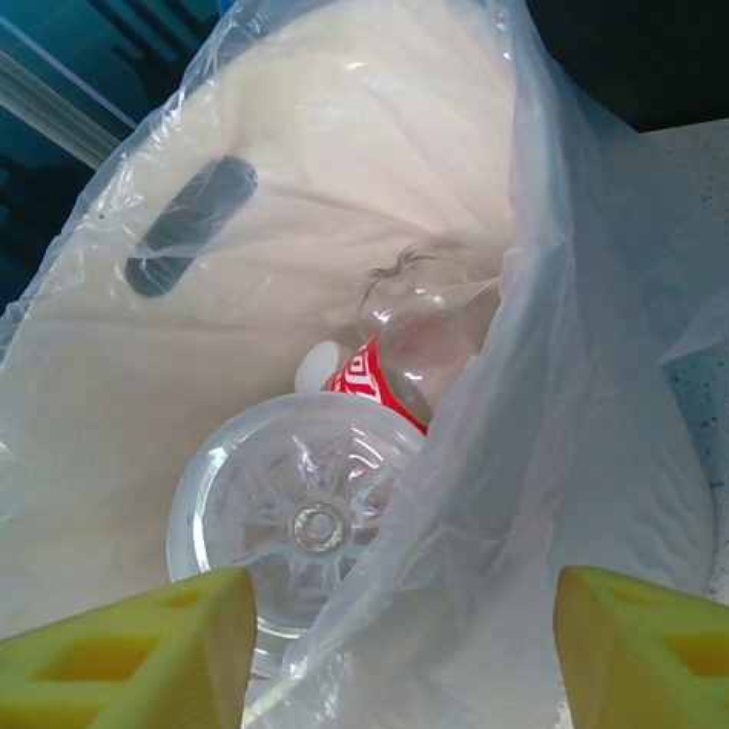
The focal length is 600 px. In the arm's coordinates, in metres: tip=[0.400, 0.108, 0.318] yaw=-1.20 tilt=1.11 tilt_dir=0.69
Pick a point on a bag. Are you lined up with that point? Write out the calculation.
Bag: pixel (333, 134)
Spot straight below the gripper: (727, 699)
Gap right in the image ~ -0.068 m
Gap up in the image ~ 0.223 m
Image right, in the arm's axes = (cos(yaw), sin(yaw)) = (cos(-1.20), sin(-1.20)) = (0.362, -0.932)
Image up, in the arm's axes = (-sin(yaw), cos(yaw)) = (0.932, 0.362)
Move = gap right * image right + gap up * image up = -0.068 * (0.362, -0.932) + 0.223 * (0.932, 0.362) = (0.183, 0.144) m
Goal = tip + move = (0.400, 0.108) + (0.183, 0.144) = (0.583, 0.252) m
Distance to move = sqrt(0.183**2 + 0.144**2) = 0.233 m
Lined up (within 0.02 m)? 0.233 >= 0.02, so no
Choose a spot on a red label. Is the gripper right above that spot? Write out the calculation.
Red label: pixel (359, 376)
Spot straight below the gripper: (727, 699)
Gap right in the image ~ -0.080 m
Gap up in the image ~ 0.115 m
Image right, in the arm's axes = (cos(yaw), sin(yaw)) = (cos(-1.20), sin(-1.20)) = (0.362, -0.932)
Image up, in the arm's axes = (-sin(yaw), cos(yaw)) = (0.932, 0.362)
Move = gap right * image right + gap up * image up = -0.080 * (0.362, -0.932) + 0.115 * (0.932, 0.362) = (0.078, 0.116) m
Goal = tip + move = (0.400, 0.108) + (0.078, 0.116) = (0.478, 0.224) m
Distance to move = sqrt(0.078**2 + 0.116**2) = 0.140 m
Lined up (within 0.02 m)? 0.140 >= 0.02, so no
